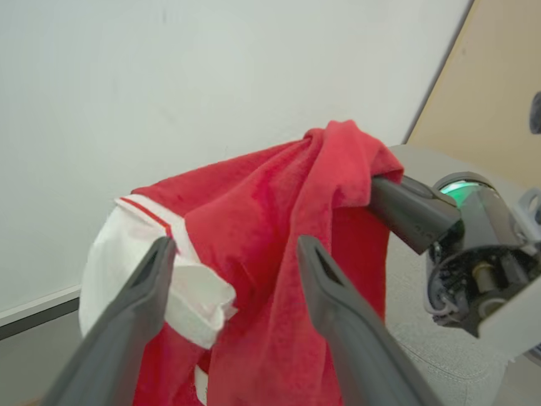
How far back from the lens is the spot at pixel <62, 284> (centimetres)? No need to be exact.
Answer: 58 cm
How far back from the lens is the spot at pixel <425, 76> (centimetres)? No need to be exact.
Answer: 142 cm
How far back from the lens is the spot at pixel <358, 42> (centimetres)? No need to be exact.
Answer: 97 cm
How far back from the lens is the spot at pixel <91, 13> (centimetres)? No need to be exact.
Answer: 42 cm
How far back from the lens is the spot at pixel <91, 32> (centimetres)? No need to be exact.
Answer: 43 cm
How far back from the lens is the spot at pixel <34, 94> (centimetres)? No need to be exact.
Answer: 41 cm
